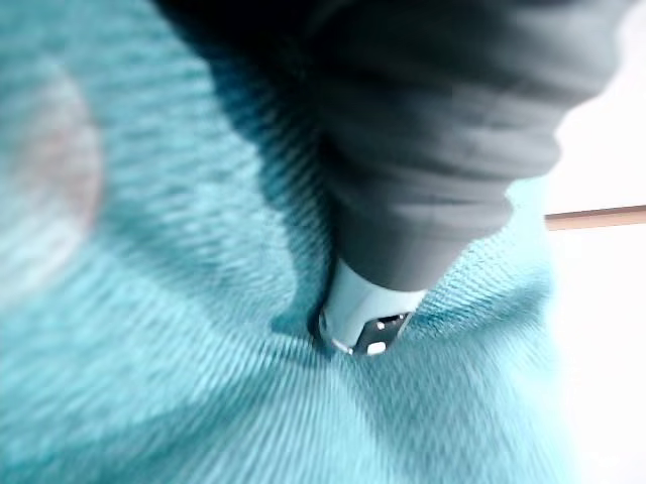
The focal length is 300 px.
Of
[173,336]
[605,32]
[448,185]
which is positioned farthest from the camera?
[173,336]

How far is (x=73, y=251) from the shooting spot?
6.3 cm

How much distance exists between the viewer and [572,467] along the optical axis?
0.090 m

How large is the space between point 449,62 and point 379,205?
0.031m

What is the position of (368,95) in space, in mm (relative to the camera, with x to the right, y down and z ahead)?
(8, -34, 67)

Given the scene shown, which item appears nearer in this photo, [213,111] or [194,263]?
[213,111]

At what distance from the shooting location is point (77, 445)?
0.074m

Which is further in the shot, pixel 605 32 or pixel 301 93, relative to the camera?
pixel 301 93

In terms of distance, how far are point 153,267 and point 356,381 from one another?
0.066 m

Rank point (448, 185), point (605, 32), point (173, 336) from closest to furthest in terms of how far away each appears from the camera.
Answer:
point (605, 32) < point (448, 185) < point (173, 336)

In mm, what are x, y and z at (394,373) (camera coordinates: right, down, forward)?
(19, 37, 92)

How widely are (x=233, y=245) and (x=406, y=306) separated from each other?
2.28 inches

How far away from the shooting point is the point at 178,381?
8.2cm

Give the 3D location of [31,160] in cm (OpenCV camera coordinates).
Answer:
(-5.2, -1.6, 5.3)

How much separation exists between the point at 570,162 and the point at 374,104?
2.535ft

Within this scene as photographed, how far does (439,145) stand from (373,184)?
0.68 inches

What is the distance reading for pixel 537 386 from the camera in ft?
0.346

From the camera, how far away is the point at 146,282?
74 millimetres

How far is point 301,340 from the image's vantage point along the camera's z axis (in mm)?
109

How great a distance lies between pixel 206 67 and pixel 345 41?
0.030m

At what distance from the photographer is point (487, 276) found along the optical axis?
0.098 metres

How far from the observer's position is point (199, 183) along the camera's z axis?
0.073 metres
